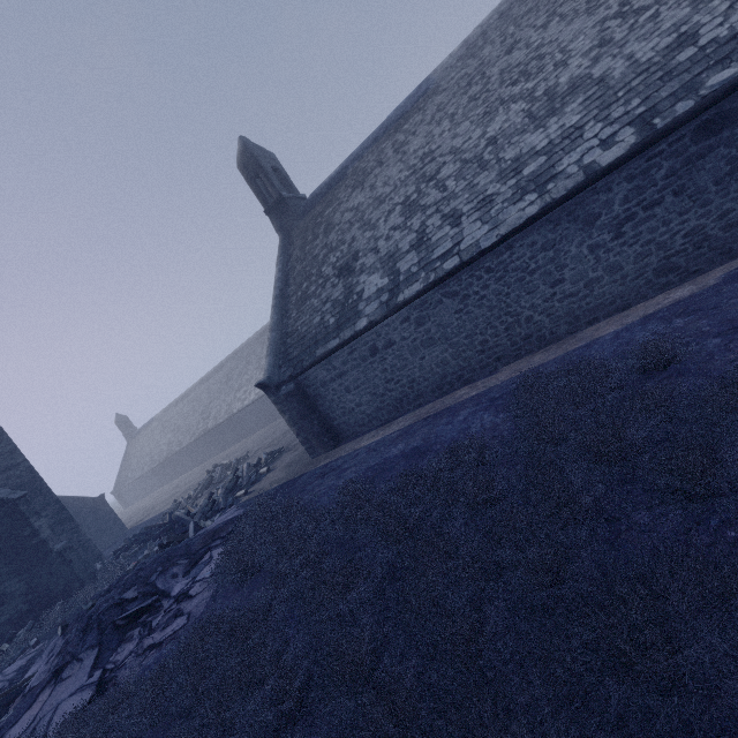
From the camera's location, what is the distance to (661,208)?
7.29m

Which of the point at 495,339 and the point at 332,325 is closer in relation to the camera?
the point at 495,339

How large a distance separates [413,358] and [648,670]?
8.58 m

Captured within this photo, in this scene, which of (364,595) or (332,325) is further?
(332,325)

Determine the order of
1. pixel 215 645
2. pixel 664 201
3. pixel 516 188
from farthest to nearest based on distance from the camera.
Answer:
1. pixel 516 188
2. pixel 664 201
3. pixel 215 645

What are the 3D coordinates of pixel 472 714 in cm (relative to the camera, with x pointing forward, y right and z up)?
(230, 64, -216)

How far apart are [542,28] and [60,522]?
27.0 metres

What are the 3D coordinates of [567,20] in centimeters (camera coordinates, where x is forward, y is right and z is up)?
(954, 514, 902)

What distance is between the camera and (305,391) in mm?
12469

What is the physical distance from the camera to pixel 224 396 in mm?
41250

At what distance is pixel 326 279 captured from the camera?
1297cm

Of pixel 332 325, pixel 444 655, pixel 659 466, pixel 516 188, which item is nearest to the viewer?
pixel 444 655

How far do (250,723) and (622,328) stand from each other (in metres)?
8.50

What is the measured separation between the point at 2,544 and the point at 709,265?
23.9 m

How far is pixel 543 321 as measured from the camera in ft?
29.1

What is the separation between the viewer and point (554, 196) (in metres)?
7.79

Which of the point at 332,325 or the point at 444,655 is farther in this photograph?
the point at 332,325

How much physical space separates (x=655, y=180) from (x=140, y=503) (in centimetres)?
5647

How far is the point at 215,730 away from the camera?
3.64m

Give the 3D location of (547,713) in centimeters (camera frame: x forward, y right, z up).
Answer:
(216, 104, -201)

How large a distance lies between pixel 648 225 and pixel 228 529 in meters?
12.4

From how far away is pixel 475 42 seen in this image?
12.3 meters

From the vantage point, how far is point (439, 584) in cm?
366
